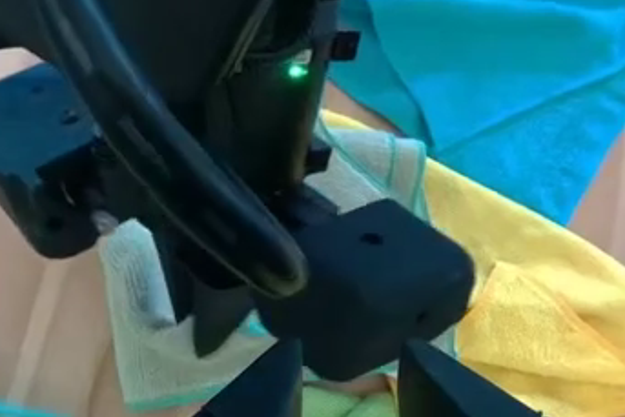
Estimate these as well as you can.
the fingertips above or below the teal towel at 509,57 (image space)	Below
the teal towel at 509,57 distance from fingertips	38.3 centimeters
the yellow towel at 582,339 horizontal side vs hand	Right
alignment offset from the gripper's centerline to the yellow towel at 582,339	Right 18.0 centimeters / down 12.8 centimeters
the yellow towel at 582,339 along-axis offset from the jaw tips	25.9 centimeters
